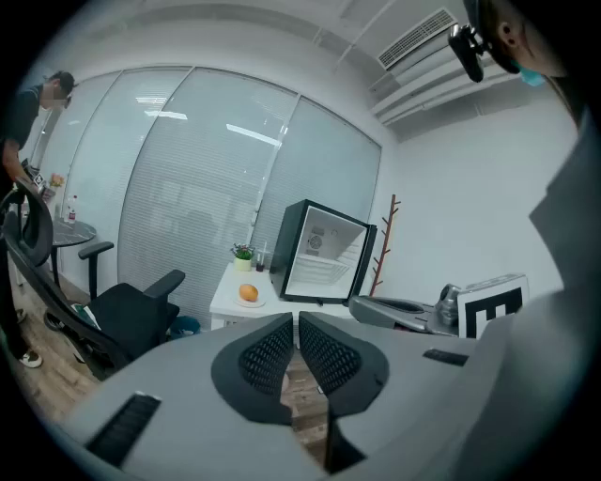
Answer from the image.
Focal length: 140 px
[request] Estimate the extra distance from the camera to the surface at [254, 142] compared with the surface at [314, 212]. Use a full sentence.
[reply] The distance from the camera to the surface at [254, 142] exceeds that to the surface at [314, 212] by 281 mm.
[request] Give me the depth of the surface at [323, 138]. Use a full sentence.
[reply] The distance between the lens and the surface at [323, 138] is 1150 mm.
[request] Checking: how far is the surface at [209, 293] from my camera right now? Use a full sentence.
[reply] Measured from the camera, the surface at [209, 293] is 988 mm away.
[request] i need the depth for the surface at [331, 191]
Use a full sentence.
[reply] The estimated depth of the surface at [331, 191] from the camera is 1240 mm.
